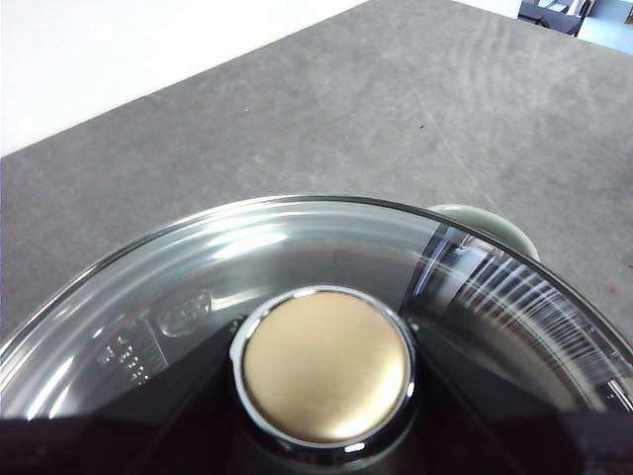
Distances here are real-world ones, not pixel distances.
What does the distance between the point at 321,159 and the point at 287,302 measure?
367 mm

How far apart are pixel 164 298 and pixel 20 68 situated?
403 mm

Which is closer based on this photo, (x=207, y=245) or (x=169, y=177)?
(x=207, y=245)

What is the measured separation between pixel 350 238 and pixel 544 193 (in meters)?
0.326

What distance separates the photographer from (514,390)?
3.43 inches

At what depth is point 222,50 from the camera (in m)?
0.600

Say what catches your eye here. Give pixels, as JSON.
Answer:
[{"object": "glass lid", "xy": [297, 237]}]

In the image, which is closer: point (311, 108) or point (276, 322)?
point (276, 322)

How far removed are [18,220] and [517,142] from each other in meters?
0.500

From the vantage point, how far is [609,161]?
471 mm

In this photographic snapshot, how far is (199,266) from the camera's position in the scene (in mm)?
175

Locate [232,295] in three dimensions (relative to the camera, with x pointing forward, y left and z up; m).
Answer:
(0.175, 0.035, -0.022)

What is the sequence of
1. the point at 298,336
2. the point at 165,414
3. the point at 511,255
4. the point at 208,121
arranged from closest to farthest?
the point at 165,414 < the point at 298,336 < the point at 511,255 < the point at 208,121

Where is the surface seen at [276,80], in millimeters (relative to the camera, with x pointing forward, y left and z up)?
(573, 60, 201)

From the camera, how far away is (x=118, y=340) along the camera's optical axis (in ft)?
0.519

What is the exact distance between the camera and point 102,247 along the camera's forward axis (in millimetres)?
379

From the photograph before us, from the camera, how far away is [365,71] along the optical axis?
594mm

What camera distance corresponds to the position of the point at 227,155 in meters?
0.466
